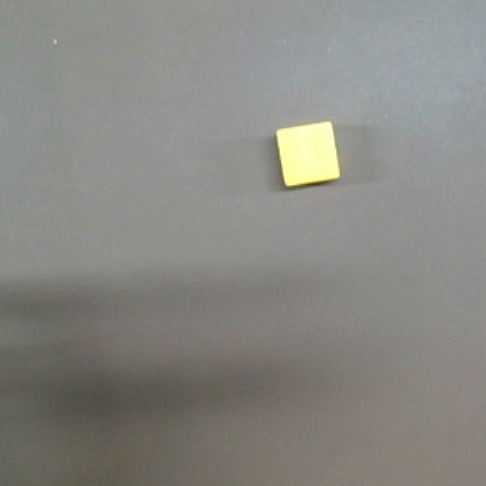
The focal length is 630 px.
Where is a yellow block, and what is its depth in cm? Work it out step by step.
Pixel: (309, 156)
Opposite edges: (304, 126), (313, 182)
Apparent size = sqrt((313 - 304)^2 + (182 - 126)^2) = 57 px
True size ≈ 4.9 cm
Distance from the camera = focal length * true size / apparent size = 630 * 4.9 / 57 = 54.2 cm
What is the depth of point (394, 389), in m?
0.650
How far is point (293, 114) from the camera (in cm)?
59.0
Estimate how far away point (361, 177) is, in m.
0.603
